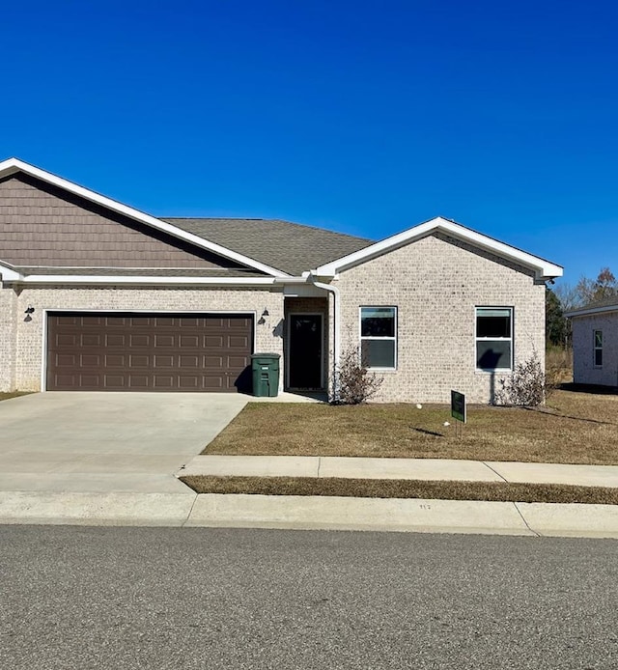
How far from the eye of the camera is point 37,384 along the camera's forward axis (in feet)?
52.6

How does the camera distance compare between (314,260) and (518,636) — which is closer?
(518,636)

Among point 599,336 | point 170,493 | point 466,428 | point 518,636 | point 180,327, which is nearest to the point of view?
point 518,636

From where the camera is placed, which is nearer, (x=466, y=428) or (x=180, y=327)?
(x=466, y=428)

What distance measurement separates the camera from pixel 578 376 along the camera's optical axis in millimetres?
23438

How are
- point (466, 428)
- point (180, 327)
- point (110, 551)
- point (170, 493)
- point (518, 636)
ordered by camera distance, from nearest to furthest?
point (518, 636), point (110, 551), point (170, 493), point (466, 428), point (180, 327)

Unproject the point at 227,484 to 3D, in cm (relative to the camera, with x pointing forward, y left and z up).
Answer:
(668, 94, -173)

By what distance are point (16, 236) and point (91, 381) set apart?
5.02 meters

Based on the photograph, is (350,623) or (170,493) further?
(170,493)

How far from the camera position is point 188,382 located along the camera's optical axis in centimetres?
1616

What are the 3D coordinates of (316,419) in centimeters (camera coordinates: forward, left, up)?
(1205, -15, -176)

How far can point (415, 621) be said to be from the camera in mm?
3639

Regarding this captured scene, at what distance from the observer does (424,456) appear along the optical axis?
8.48 meters

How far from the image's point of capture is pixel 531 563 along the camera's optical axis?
4.72 m

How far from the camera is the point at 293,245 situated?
19625mm

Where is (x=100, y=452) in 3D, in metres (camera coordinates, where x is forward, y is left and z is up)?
(8.62, 3.11, -1.75)

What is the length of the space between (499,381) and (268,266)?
704 cm

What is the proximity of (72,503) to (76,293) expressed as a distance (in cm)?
1122

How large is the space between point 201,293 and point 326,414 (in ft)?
18.7

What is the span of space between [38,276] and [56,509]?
11660mm

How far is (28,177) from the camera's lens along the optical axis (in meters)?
17.2

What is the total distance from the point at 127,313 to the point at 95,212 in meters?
3.35

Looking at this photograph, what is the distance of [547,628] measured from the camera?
11.7 ft
